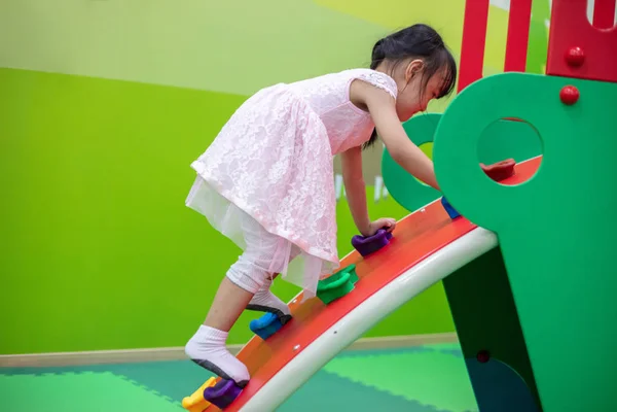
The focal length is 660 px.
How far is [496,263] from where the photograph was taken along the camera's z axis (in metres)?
1.28

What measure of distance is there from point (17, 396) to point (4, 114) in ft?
2.37

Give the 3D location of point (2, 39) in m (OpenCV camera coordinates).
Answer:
(-0.80, -0.43, 1.73)

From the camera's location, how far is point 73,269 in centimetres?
183

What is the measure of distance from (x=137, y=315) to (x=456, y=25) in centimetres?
141

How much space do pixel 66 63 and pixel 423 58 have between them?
3.50ft

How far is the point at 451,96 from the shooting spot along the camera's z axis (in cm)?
229

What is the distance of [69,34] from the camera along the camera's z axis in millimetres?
1793

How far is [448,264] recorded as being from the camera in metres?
0.93

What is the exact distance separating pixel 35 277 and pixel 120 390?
16.6 inches

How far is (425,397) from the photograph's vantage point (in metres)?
1.65

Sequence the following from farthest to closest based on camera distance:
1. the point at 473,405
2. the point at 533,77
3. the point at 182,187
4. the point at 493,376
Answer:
the point at 182,187 > the point at 473,405 > the point at 493,376 > the point at 533,77

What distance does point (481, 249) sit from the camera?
0.94m

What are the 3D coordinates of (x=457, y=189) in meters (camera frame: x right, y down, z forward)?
(0.21, -0.02, 0.91)

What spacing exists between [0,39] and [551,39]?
4.62 ft

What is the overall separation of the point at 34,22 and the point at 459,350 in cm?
163

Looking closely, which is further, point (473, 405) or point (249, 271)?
point (473, 405)

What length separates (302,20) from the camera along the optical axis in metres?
2.04

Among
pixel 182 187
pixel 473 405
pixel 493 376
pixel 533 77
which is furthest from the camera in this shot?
pixel 182 187

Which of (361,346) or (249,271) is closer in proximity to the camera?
(249,271)

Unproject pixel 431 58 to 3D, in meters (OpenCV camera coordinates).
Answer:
(0.22, -0.26, 1.18)

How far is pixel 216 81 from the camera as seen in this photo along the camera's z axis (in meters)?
1.96
